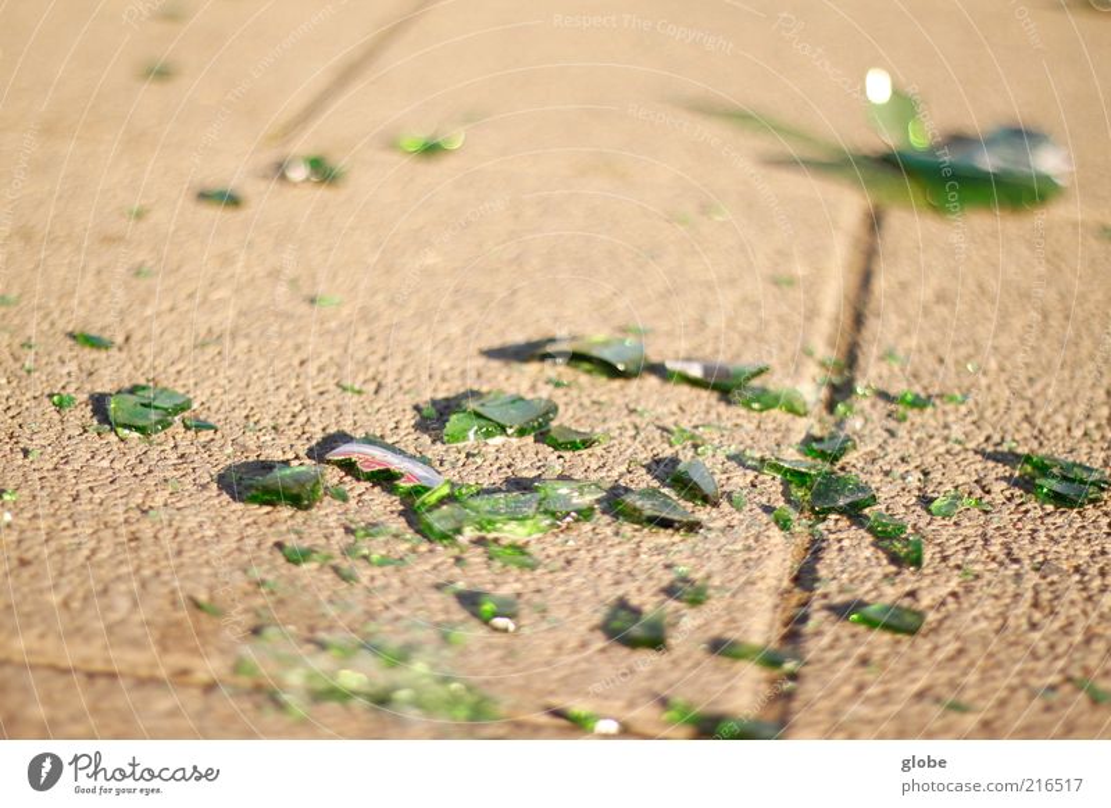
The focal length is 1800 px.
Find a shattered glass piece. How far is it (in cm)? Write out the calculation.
Pixel: (385, 463)
Endpoints: (333, 449), (443, 479)
Apparent size = √((443 - 333)² + (479 - 449)²) = 114 px
Actual size ≈ 2.8 cm
Depth = focal length · actual size / apparent size = 1800 · 2.8 / 114 = 44.2 cm
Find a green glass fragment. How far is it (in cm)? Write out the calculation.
Pixel: (599, 354)
Endpoints: (540, 349), (643, 358)
Apparent size = √((643 - 540)² + (358 - 349)²) = 103 px
Actual size ≈ 2.8 cm
Depth = focal length · actual size / apparent size = 1800 · 2.8 / 103 = 48.9 cm
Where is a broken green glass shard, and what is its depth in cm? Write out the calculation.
Pixel: (988, 170)
Endpoints: (890, 164), (1071, 167)
Apparent size = √((1071 - 890)² + (167 - 164)²) = 181 px
Actual size ≈ 6.0 cm
Depth = focal length · actual size / apparent size = 1800 · 6.0 / 181 = 59.7 cm
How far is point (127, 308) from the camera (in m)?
0.493
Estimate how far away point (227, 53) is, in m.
0.643
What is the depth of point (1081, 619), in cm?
40.7
